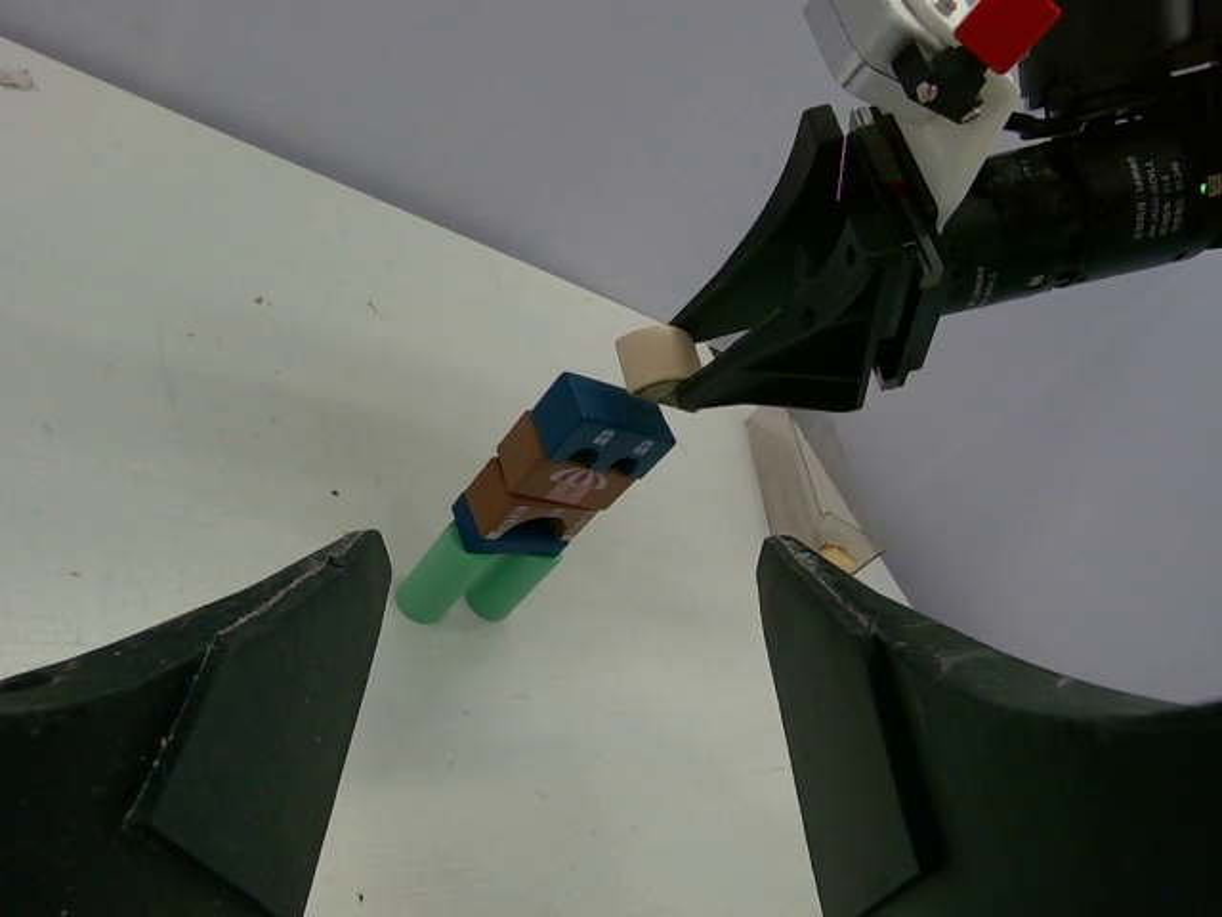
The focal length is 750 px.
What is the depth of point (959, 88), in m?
0.212
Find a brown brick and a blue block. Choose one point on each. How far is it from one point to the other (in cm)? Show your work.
Brown brick: at (566, 482), depth: about 35.5 cm
Blue block: at (596, 425), depth: about 32.5 cm
Gap across the image: about 2.9 cm
Depth gap = 35.5 - 32.5 = 3.0 cm
Total distance = sqrt(gap across the image^2 + depth gap^2) = sqrt(2.9^2 + 3.0^2) = 4.2 cm
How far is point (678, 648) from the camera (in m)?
0.526
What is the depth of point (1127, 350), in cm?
76.5
